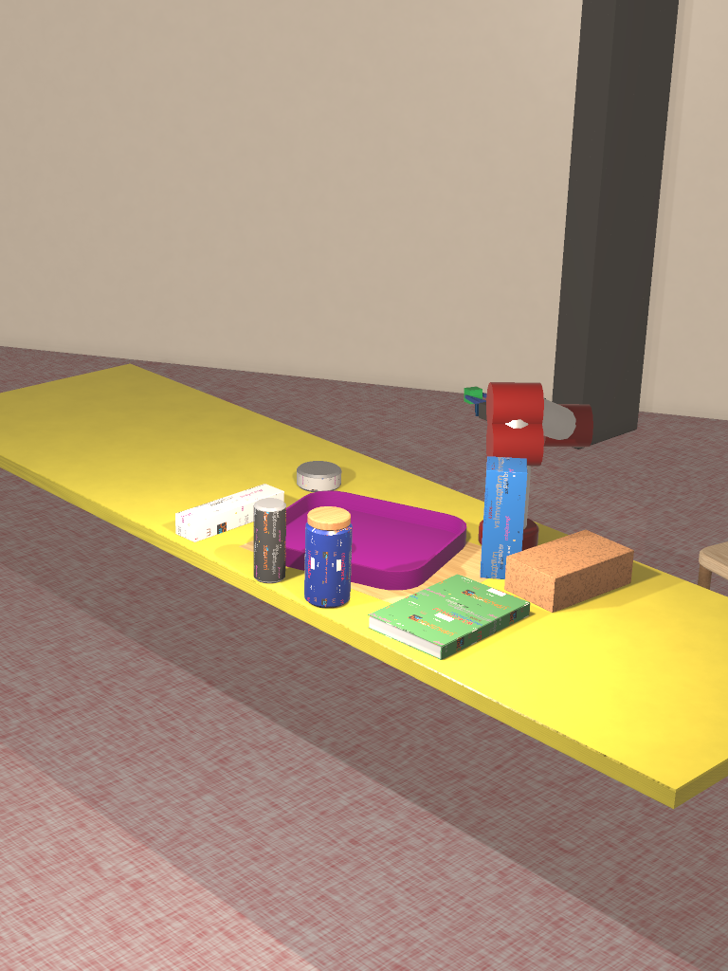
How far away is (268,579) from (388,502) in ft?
1.166

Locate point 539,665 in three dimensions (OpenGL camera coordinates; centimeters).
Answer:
(26.3, -26.9, -241.0)

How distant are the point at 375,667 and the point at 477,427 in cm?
183.9

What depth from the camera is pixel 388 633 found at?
97.72 inches

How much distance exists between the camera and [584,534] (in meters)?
2.726

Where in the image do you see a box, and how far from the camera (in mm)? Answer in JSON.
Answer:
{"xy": [502, 514], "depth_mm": 2649}

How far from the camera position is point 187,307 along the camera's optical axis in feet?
20.082

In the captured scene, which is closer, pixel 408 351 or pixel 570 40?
pixel 570 40

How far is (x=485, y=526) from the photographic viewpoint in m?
2.659

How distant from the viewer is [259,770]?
3.493 m

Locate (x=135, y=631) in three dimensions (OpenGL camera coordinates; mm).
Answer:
(-582, -370, -4094)

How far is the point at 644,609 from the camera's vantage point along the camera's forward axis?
260.1cm

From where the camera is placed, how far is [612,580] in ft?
8.717

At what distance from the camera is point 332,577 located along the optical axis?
2544mm

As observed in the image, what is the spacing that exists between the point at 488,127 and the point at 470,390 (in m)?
2.625

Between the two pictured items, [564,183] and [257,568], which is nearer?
[257,568]

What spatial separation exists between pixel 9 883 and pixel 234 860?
0.434m

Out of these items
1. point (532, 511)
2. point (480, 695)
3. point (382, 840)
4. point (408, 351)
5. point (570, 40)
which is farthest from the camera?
point (408, 351)
